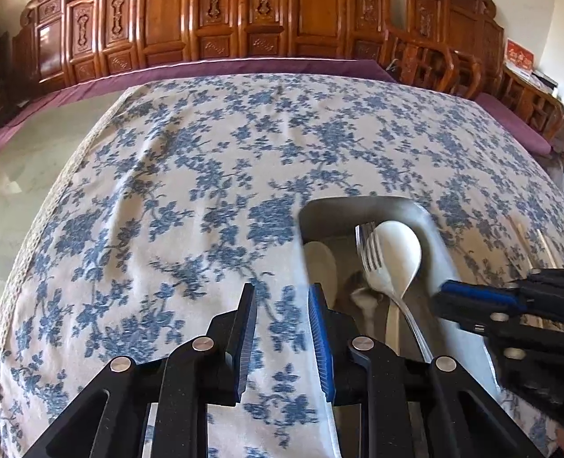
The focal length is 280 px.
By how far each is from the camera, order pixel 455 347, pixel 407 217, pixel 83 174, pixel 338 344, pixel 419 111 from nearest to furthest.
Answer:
pixel 338 344
pixel 455 347
pixel 407 217
pixel 83 174
pixel 419 111

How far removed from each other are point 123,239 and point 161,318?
103 mm

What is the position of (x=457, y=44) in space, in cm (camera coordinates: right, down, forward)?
(94.4, -98.9, 100.1)

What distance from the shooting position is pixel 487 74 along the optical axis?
3.533 feet

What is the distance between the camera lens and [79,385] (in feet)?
0.506

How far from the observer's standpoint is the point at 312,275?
0.725 feet

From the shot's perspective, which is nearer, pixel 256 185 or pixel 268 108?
pixel 256 185

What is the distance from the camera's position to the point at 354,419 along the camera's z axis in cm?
15.9

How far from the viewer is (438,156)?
1.256 ft

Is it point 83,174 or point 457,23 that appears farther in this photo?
point 457,23

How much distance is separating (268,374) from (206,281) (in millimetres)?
97

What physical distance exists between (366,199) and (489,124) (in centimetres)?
61.0

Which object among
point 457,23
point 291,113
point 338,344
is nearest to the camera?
point 338,344

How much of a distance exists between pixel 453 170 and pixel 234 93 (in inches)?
16.67

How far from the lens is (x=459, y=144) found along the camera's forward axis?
0.429 meters

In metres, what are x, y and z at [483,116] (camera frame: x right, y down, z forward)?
(0.564, -0.310, 0.566)

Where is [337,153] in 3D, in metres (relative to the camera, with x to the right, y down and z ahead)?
(0.076, -0.103, 0.360)

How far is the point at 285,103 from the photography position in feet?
1.526

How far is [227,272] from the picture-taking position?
23.9 cm

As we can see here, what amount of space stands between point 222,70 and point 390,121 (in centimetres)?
76.3

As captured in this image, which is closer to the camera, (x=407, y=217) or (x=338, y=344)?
(x=338, y=344)

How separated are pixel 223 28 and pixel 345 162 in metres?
1.065

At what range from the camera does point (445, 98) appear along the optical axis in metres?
0.602
